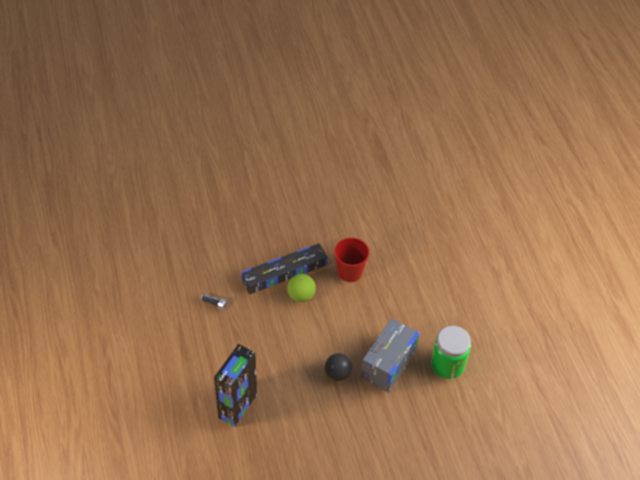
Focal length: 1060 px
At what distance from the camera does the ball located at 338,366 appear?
approximately 215 centimetres

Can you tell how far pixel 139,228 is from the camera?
approximately 241 centimetres

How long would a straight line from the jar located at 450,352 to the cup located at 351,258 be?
approximately 35 centimetres

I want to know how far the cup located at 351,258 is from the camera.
approximately 236 centimetres

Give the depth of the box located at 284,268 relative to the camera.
approximately 232 centimetres

